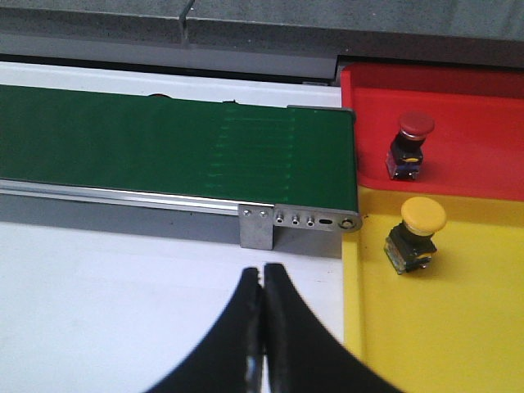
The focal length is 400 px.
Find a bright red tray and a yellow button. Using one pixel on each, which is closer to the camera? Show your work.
Bright red tray: pixel (473, 149), depth ≈ 51.6 cm
Yellow button: pixel (422, 213), depth ≈ 35.0 cm
Comparison: 35.0 < 51.6
Closer to the camera: yellow button
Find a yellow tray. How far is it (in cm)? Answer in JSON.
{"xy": [439, 327], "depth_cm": 35.8}
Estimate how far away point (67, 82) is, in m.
0.62
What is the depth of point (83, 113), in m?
0.46
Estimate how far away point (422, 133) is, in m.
0.43
